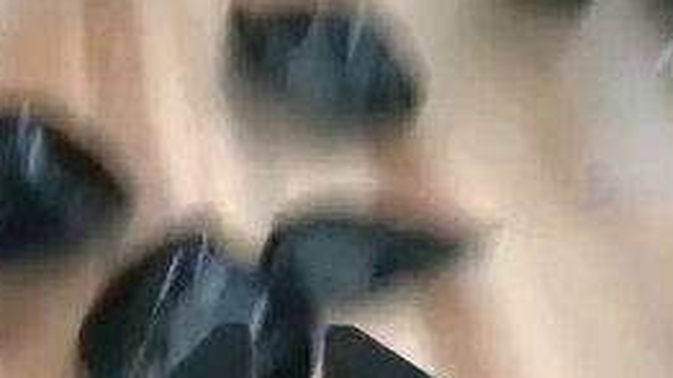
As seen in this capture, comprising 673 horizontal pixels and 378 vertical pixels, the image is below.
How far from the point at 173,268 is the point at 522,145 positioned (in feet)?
0.684

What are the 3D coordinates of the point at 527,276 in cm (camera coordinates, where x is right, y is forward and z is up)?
(8.4, 39.1, -4.0)

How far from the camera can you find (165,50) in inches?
16.63

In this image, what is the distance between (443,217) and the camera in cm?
40.0

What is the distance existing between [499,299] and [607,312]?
1.98 inches

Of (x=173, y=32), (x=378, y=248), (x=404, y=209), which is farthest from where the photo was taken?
(x=173, y=32)

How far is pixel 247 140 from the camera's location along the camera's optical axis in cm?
39.9

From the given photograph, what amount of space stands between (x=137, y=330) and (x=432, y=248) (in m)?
0.139

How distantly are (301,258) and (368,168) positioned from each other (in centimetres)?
7.2

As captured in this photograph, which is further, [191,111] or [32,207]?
[191,111]

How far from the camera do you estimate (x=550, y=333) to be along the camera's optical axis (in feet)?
1.230

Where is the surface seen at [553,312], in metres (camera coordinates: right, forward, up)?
(0.093, 0.382, -0.055)

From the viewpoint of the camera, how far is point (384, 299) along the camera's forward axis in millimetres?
363

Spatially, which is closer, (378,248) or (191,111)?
(378,248)

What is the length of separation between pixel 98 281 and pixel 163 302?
4.1 cm

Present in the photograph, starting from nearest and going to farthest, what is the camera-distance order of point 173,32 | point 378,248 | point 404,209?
point 378,248, point 404,209, point 173,32

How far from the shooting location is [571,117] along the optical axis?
46.7 cm

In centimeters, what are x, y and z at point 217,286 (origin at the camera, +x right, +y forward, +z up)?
(-4.6, 31.5, -3.7)

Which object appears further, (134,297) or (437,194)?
(437,194)

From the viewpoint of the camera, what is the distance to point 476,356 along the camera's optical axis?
14.06 inches

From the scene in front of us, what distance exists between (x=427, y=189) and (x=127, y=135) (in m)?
0.145

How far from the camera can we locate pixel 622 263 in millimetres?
410

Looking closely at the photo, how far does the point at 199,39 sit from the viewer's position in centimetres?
43.4
